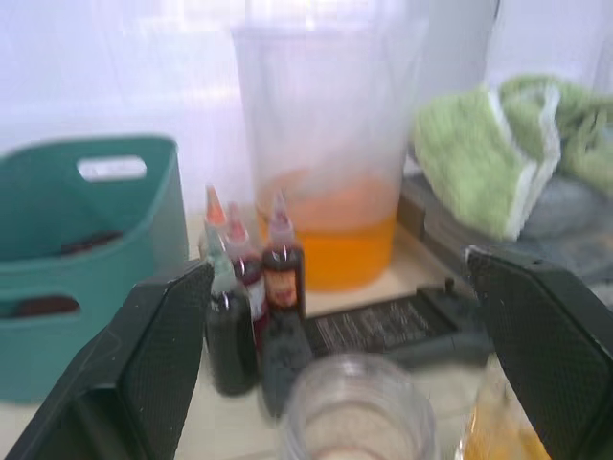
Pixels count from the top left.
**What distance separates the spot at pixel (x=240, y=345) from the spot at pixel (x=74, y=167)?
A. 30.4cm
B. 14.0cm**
A.

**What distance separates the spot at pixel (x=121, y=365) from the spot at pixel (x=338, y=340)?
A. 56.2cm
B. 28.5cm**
B.

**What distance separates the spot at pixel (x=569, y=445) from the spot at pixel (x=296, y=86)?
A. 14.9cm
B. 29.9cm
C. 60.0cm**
B.

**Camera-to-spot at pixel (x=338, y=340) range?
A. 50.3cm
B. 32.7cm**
B.

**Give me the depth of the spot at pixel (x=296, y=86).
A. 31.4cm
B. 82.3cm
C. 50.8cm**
A.

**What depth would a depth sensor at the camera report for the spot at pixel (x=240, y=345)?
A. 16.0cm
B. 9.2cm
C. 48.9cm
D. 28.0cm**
D.

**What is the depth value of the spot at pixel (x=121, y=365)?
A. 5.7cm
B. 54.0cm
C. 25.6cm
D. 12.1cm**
A.

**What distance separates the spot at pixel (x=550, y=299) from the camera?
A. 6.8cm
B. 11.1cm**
A.

